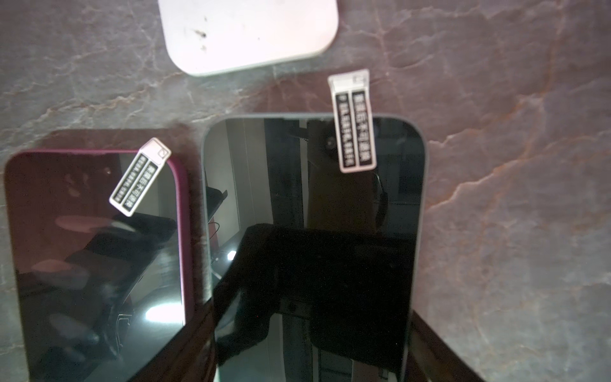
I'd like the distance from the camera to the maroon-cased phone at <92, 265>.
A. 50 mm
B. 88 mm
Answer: B.
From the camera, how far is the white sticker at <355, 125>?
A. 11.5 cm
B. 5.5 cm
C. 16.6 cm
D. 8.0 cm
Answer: D.
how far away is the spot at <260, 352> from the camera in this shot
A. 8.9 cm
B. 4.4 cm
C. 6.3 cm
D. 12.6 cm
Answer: A.
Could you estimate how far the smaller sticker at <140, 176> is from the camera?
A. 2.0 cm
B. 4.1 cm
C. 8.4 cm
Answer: C.
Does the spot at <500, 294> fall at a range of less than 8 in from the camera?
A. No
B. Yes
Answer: B.
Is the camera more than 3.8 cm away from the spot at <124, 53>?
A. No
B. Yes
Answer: B.
